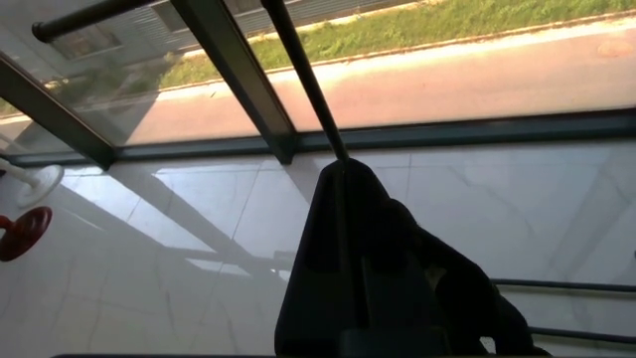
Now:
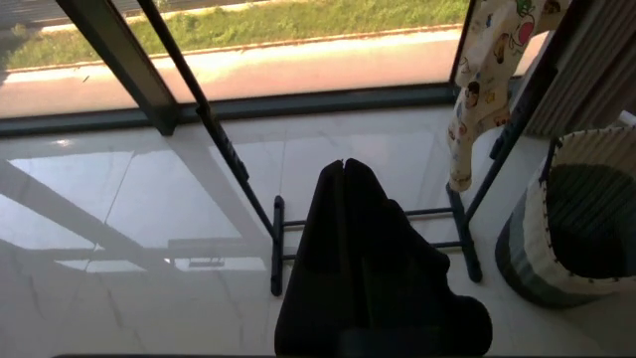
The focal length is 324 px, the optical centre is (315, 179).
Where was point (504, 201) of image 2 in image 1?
out of view
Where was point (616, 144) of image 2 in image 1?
out of view
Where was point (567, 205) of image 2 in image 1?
out of view
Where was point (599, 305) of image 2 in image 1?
out of view
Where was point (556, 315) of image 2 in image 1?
out of view
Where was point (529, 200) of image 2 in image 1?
out of view
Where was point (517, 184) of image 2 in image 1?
out of view
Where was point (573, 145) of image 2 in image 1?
out of view
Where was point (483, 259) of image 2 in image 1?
out of view
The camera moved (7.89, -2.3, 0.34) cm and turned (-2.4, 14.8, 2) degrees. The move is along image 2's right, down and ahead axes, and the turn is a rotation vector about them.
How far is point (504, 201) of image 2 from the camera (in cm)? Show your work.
Same point in image 1: out of view, so can't triangulate
Depth by eye ≈ 92.4 cm
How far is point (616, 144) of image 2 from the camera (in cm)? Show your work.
Same point in image 1: out of view, so can't triangulate
Depth by eye ≈ 69.6 cm
